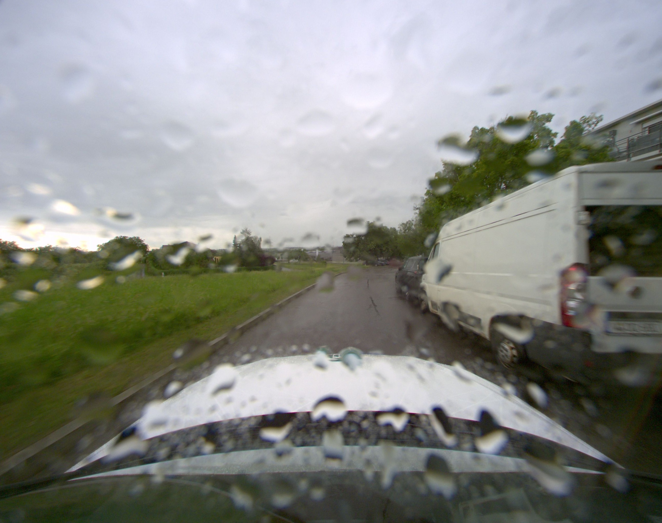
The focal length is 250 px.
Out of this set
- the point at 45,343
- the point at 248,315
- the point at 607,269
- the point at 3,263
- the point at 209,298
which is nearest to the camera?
the point at 607,269

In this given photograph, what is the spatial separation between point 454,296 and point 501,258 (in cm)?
156

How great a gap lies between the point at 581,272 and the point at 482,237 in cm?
151

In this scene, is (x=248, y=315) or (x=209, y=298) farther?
(x=209, y=298)

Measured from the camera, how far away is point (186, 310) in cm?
558

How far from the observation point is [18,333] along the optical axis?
3807mm

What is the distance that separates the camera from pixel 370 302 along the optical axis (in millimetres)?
9218

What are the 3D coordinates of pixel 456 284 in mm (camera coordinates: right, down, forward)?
(2286, 464, 4682)

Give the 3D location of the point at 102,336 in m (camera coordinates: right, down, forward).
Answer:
(-3.79, 1.22, 4.02)

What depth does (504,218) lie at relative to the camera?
3379mm

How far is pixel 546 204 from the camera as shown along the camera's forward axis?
2.68m

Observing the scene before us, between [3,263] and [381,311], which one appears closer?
[381,311]

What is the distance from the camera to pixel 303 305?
8.98 m

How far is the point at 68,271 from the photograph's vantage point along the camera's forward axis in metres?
59.1

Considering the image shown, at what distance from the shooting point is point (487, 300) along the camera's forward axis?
11.9ft

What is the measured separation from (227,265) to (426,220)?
78.5m

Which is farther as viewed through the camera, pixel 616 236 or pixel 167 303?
pixel 167 303

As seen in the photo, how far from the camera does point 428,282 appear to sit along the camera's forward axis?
625cm

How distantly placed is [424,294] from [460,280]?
88.1 inches

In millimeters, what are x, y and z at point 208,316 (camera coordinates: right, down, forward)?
(-3232, 1428, 6307)

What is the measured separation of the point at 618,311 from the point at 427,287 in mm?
3981

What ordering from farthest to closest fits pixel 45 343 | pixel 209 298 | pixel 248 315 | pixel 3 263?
pixel 3 263, pixel 209 298, pixel 248 315, pixel 45 343

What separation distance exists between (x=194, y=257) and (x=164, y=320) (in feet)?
259
